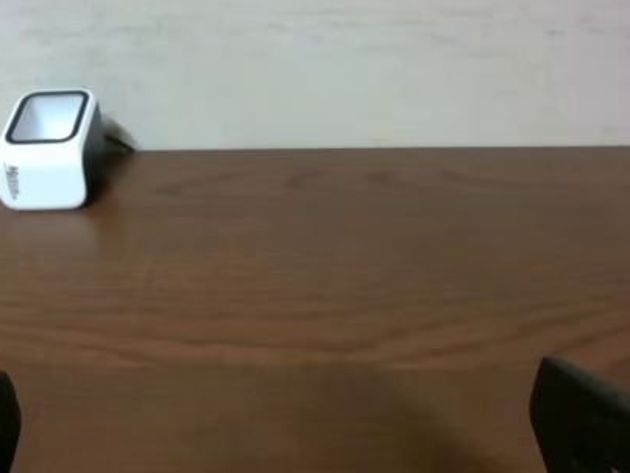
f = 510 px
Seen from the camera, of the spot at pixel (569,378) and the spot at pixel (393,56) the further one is the spot at pixel (393,56).
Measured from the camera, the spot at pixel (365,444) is 27.2 centimeters away.
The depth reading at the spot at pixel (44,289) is 37.3 centimeters.
